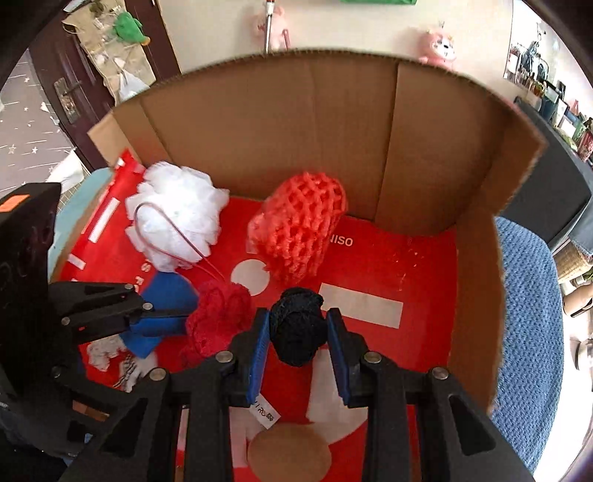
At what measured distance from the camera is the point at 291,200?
147 mm

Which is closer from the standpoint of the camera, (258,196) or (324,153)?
(324,153)

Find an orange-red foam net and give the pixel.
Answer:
[300, 226]

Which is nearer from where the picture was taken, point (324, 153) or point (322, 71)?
point (322, 71)

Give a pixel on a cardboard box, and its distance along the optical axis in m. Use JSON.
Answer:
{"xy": [478, 281], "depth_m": 0.099}

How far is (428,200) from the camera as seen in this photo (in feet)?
0.457

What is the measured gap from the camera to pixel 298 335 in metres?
0.111

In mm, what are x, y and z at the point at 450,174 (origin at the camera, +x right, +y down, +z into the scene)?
(97, -52, 113)

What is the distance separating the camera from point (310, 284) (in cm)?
17.2

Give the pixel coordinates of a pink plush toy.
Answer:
(437, 42)

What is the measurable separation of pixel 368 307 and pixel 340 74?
0.152 m

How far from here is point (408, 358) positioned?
0.434ft

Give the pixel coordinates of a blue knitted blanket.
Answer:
(526, 333)

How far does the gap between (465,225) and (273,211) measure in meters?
0.136

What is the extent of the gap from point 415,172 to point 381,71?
0.227 ft

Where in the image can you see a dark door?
(48, 74)

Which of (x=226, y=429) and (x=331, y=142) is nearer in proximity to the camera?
(x=226, y=429)

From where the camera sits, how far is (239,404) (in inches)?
2.54

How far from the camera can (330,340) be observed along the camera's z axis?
10.5 centimetres

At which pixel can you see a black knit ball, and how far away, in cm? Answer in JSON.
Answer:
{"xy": [296, 326], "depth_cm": 11.0}

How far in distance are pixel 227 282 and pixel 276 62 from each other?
0.530 feet

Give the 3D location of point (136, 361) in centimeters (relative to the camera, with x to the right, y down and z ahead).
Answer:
(-13.0, 8.4, 13.6)

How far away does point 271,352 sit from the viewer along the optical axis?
0.148 metres
